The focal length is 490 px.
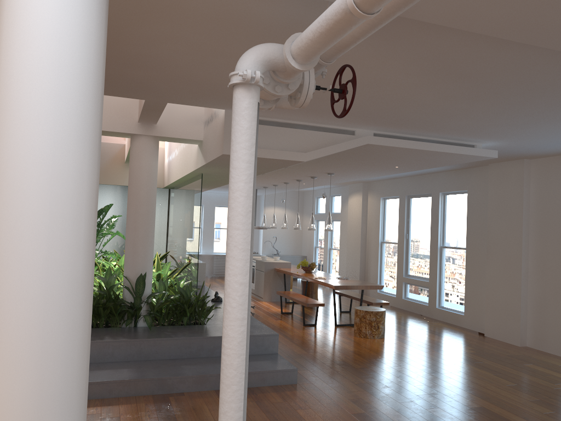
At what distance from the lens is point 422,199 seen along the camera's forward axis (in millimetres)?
9636

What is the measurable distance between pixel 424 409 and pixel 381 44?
3.18 m

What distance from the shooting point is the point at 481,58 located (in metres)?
3.12

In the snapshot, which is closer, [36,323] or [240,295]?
[36,323]

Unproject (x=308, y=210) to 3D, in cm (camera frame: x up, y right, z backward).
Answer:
(-1, 86, -1482)

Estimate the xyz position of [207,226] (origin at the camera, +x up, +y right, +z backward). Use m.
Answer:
(-0.49, -2.22, -14.72)

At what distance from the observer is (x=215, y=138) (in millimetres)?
5179

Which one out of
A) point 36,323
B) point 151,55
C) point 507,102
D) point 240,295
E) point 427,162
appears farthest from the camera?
point 427,162

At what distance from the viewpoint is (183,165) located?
23.8 feet

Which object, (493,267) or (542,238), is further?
(493,267)

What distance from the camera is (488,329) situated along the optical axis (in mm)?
7536

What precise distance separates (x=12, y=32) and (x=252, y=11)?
139cm

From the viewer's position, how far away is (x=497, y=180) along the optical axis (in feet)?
24.7

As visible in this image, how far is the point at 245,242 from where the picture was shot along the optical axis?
1.84 metres

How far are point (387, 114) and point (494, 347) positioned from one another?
407 cm

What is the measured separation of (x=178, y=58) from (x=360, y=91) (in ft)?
4.92

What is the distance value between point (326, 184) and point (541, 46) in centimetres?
772

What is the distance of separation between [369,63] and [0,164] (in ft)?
8.18

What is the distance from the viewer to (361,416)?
410cm

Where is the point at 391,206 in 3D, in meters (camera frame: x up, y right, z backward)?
(0.08, 2.45, -10.73)

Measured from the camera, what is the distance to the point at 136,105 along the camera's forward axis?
5592 millimetres

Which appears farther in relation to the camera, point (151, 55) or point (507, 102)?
point (507, 102)

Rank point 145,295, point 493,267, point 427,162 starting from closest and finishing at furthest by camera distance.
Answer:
point 145,295, point 427,162, point 493,267
